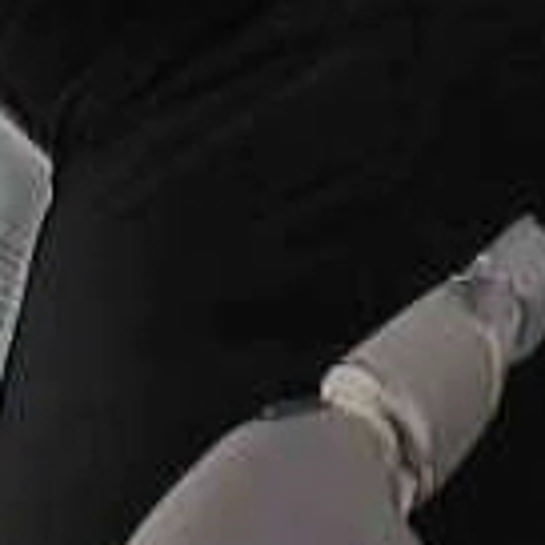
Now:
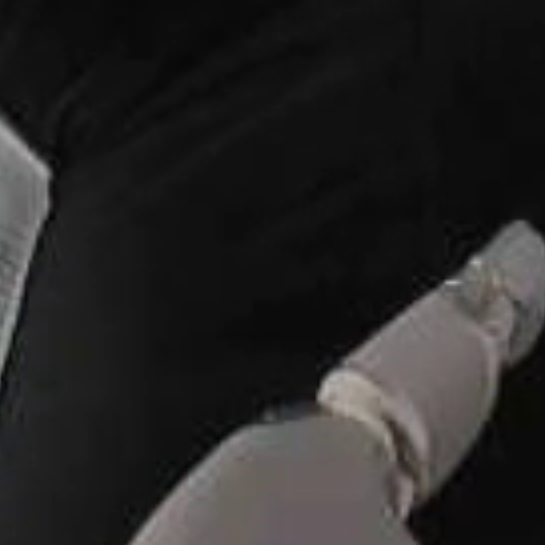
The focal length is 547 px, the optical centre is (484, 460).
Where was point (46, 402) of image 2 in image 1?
[48, 395]
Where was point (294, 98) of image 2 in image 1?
[295, 92]
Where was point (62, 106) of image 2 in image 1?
[64, 99]
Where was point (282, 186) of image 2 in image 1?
[283, 179]
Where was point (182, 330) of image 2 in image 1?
[184, 323]
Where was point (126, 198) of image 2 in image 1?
[128, 192]
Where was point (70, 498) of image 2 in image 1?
[72, 490]
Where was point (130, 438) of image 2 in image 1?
[132, 430]
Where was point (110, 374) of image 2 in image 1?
[112, 367]
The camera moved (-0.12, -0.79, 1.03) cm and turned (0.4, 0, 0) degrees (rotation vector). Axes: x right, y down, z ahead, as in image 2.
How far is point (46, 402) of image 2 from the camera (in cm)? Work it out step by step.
In image 1: (48, 395)
Lens distortion: too large to triangulate
Depth by eye ≈ 119.1 cm
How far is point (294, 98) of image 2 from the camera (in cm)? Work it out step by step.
In image 1: (295, 92)
Lens distortion: too large to triangulate
Depth by eye ≈ 109.0 cm
